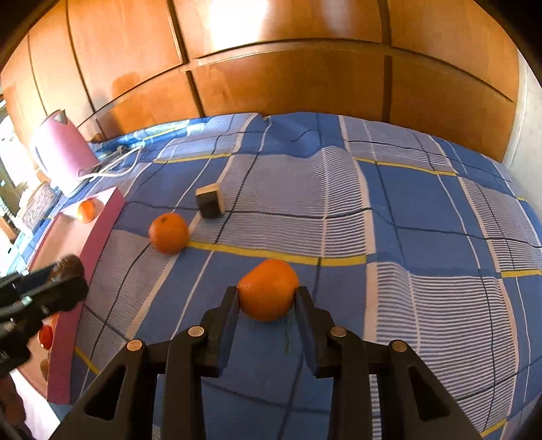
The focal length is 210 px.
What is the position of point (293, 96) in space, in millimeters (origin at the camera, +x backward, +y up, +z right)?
(-337, 271, 53)

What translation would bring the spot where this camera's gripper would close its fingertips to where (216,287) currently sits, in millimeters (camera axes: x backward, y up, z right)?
(-30, -5, -41)

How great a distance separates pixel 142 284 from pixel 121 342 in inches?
2.34

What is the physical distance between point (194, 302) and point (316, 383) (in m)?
0.108

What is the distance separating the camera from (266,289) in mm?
114

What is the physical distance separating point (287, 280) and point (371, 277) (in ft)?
0.220

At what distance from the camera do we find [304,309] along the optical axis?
0.311ft

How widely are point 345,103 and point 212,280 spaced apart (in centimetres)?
38.6

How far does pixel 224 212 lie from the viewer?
21.7 cm

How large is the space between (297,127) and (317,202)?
169 mm

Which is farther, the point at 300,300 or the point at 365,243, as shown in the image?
the point at 365,243

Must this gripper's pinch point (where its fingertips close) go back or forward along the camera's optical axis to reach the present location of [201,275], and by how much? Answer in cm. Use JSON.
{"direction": "forward", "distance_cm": 4.0}

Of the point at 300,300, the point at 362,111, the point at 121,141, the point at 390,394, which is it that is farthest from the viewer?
the point at 121,141

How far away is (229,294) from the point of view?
0.359 ft

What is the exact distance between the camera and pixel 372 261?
142 mm

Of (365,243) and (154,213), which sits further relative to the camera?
(154,213)

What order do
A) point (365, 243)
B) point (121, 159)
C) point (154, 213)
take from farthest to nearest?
point (121, 159) → point (154, 213) → point (365, 243)

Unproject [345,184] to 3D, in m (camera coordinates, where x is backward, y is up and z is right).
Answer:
(-0.198, 0.052, 0.081)

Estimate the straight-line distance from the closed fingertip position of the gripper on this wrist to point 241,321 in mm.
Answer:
31

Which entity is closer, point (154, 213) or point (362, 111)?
point (154, 213)

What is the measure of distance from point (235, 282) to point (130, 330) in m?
0.103

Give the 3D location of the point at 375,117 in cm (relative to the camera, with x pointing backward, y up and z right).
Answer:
(-32.4, 23.5, 21.9)

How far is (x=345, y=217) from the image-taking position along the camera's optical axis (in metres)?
0.178

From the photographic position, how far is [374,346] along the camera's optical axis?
69 millimetres

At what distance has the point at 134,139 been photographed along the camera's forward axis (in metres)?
0.453

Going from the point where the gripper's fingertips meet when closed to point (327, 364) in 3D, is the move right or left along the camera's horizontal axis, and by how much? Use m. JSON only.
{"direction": "right", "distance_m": 0.021}

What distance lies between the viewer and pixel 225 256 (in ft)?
0.588
